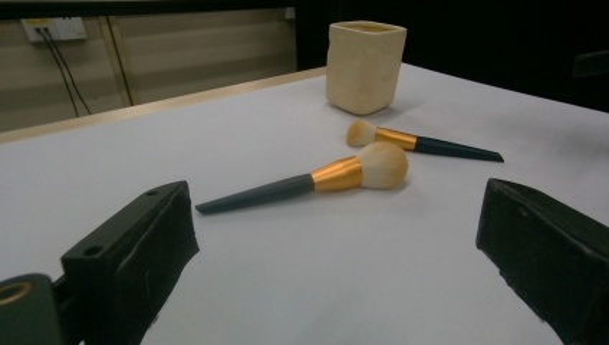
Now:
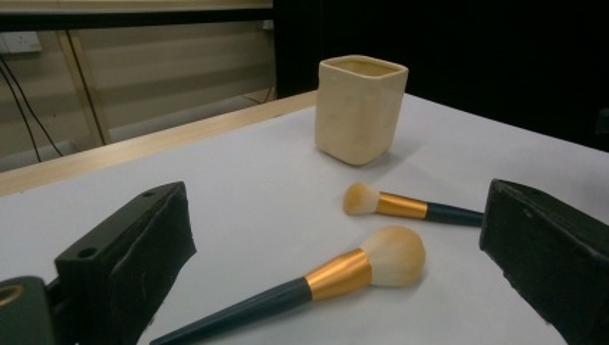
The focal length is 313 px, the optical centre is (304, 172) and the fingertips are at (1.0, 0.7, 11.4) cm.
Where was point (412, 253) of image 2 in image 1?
[395, 159]
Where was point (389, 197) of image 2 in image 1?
[385, 132]
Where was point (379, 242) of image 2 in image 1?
[369, 150]
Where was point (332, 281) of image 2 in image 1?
[331, 176]
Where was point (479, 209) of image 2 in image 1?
[465, 146]
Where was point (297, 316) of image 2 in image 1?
[301, 202]
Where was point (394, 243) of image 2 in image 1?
[380, 151]
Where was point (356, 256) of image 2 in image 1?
[351, 160]
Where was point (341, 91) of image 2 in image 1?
[346, 48]
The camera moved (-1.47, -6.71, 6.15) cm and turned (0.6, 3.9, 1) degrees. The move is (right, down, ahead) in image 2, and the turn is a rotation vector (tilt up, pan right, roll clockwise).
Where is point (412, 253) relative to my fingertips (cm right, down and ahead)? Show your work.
In image 1: (395, 159)
Lens distortion: small
Corrected for the turn = (395, 159) rotated by (-0.6, -3.9, -1) degrees = (372, 161)
Parallax in y = 161 - 253 = -92 px
Pixels from centre = 161 - 172 = -11 px
Depth = (focal length * move down - pixels from centre * move ahead) / parallax = (313 * (-6.71) - (-11) * 6.15) / (-92) = (-2100.23 - (-67.65)) / (-92) = -2032.58 / (-92) = 22.1 cm
Right of the camera = (x - centre x) * depth / focal length = (412 - 304) * 22.1 / 313 = 7.6 cm
Down from the camera = (y - centre y) * depth / focal length = (253 - 172) * 22.1 / 313 = 5.7 cm
Offset = (right, down, depth) - fingertips = (7.6, 5.7, 22.1) - (1.0, 0.7, 11.4) = (6.6, 5.0, 10.7) cm
Between the fingers? no
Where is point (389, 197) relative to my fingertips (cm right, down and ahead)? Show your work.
In image 1: (385, 132)
Lens distortion: small
Corrected for the turn = (385, 132) rotated by (-0.6, -3.9, -1) degrees = (362, 135)
Parallax in y = 135 - 197 = -62 px
Pixels from centre = 135 - 172 = -37 px
Depth = (focal length * move down - pixels from centre * move ahead) / parallax = (313 * (-6.71) - (-37) * 6.15) / (-62) = (-2100.23 - (-227.55)) / (-62) = -1872.68 / (-62) = 30.2 cm
Right of the camera = (x - centre x) * depth / focal length = (389 - 304) * 30.2 / 313 = 8.2 cm
Down from the camera = (y - centre y) * depth / focal length = (197 - 172) * 30.2 / 313 = 2.4 cm
Offset = (right, down, depth) - fingertips = (8.2, 2.4, 30.2) - (1.0, 0.7, 11.4) = (7.2, 1.7, 18.8) cm
Between the fingers? no
